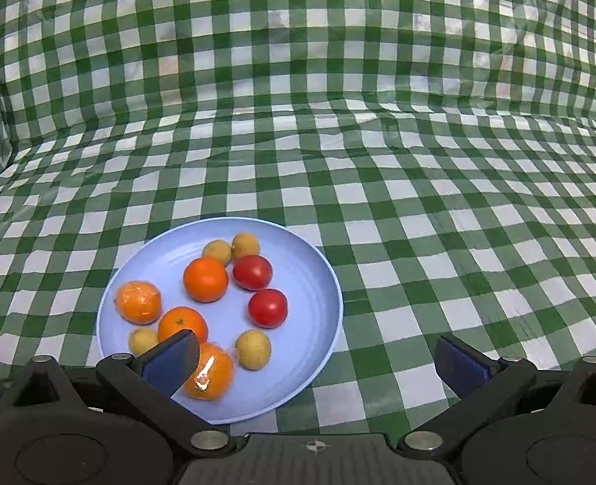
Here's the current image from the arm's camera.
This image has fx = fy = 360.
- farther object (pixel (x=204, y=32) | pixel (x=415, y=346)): pixel (x=204, y=32)
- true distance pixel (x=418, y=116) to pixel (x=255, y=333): 43.0 cm
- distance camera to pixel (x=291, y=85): 56.6 cm
